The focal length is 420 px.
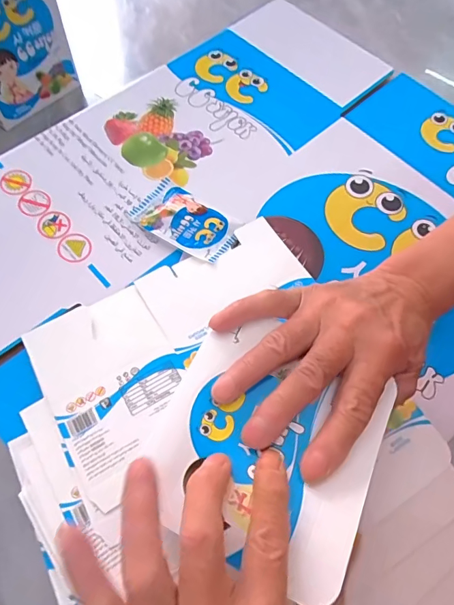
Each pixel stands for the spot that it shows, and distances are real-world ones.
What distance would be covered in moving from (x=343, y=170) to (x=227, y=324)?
0.27 m

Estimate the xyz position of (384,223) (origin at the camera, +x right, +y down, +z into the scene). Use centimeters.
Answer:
(16.1, -8.0, 42.8)

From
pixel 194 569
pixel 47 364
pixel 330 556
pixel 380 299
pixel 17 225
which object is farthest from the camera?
pixel 17 225

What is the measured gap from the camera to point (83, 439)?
31.0 centimetres

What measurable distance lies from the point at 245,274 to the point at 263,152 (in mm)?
162

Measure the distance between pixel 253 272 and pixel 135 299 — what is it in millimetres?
109

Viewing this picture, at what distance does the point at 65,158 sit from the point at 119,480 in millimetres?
334

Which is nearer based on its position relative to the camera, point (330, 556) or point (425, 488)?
point (330, 556)

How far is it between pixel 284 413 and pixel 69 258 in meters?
0.26

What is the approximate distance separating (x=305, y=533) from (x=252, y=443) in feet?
0.17

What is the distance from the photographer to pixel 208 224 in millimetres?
406

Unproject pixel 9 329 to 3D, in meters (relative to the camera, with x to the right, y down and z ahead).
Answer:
(-0.190, 0.024, 0.367)

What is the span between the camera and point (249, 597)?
18.7 centimetres

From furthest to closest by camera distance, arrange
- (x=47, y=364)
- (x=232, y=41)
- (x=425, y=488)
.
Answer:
(x=232, y=41), (x=47, y=364), (x=425, y=488)

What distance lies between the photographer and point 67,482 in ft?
0.98

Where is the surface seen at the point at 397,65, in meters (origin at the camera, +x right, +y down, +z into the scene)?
(0.649, -0.903, 1.593)

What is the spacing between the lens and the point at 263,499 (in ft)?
0.70

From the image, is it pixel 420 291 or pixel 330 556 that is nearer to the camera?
pixel 330 556

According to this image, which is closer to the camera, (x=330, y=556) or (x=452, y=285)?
(x=330, y=556)

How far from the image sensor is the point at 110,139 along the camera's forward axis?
463 mm

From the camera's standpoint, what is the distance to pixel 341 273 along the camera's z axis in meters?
0.41

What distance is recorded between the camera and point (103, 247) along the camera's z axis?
1.325 feet

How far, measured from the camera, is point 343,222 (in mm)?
427
